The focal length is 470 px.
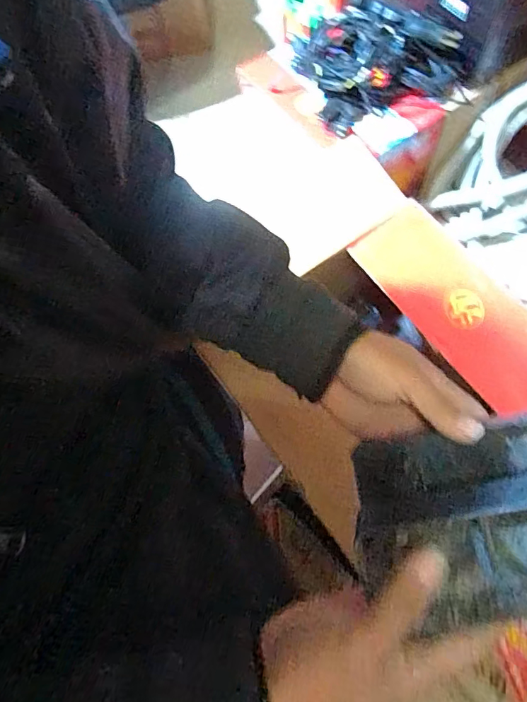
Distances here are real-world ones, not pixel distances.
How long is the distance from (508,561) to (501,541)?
0.050 feet

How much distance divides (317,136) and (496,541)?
0.665 m

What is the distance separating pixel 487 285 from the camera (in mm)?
665

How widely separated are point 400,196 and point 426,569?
56.8 centimetres

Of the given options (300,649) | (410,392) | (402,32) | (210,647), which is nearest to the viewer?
(300,649)

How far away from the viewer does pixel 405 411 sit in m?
0.384

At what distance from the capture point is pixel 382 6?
0.716m

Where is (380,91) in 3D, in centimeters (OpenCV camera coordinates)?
(21.0, -47.0, 75.8)

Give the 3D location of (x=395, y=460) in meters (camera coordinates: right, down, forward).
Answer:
(0.103, 0.079, 0.370)

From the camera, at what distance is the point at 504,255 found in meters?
0.991

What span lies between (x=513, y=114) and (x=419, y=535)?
81.2 centimetres

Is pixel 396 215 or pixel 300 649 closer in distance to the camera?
pixel 300 649

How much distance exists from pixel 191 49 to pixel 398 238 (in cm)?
90.9

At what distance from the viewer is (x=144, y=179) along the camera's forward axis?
31.7cm

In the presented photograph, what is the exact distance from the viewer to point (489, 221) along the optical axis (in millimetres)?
953

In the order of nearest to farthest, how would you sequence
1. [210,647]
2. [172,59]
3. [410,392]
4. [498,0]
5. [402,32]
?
1. [410,392]
2. [210,647]
3. [498,0]
4. [402,32]
5. [172,59]

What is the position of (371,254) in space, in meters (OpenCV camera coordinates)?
(0.170, -0.155, 0.709)

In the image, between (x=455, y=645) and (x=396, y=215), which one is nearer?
(x=455, y=645)

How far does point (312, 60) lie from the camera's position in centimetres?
74.8

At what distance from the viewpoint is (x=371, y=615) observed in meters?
0.298

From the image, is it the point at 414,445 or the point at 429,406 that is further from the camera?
the point at 414,445

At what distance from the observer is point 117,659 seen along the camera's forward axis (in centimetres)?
34.9

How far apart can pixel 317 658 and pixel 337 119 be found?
0.727 meters
